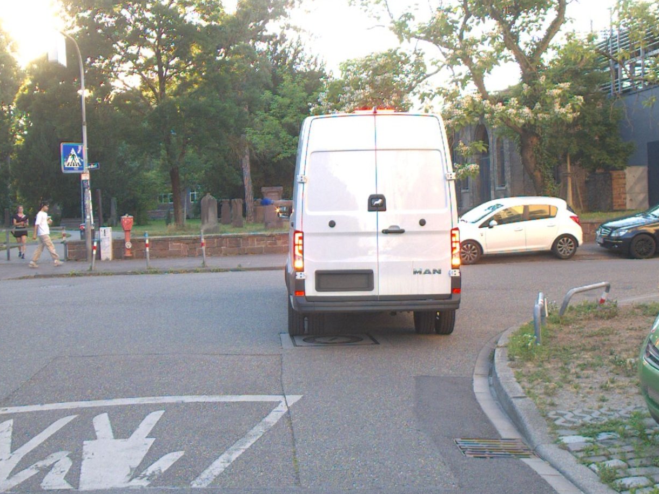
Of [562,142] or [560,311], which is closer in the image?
[560,311]

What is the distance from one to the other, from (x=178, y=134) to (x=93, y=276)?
1878cm

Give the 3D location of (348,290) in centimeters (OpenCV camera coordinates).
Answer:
(21, 46, 976)

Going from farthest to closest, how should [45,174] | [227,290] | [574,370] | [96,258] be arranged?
[45,174]
[96,258]
[227,290]
[574,370]

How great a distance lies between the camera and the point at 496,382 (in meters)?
8.07

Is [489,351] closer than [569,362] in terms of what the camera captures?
No

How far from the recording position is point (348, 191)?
9.76 meters

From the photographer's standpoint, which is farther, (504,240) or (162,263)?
(162,263)

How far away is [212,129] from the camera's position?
41293mm

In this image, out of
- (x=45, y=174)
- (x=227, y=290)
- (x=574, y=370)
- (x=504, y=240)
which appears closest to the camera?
(x=574, y=370)

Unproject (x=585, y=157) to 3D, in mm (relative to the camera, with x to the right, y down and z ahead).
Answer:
(10421, -3484, 35913)

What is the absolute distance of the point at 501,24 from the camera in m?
24.5

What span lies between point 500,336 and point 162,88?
37473mm

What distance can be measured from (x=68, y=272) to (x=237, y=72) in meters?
26.4

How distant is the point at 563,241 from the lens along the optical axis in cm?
2274

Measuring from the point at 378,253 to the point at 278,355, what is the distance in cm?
157

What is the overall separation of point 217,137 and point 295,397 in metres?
35.2

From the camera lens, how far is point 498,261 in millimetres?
22538

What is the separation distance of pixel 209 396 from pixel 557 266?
42.6 ft

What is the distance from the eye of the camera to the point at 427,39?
2557 cm

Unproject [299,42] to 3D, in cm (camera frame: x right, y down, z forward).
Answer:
(-229, -1489, 6623)

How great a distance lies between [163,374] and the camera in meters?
8.24

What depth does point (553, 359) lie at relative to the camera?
835 cm
